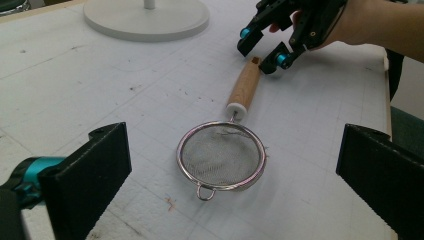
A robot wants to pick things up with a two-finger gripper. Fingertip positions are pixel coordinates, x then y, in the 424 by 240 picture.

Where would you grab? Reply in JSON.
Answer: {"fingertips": [[169, 154], [273, 160]]}

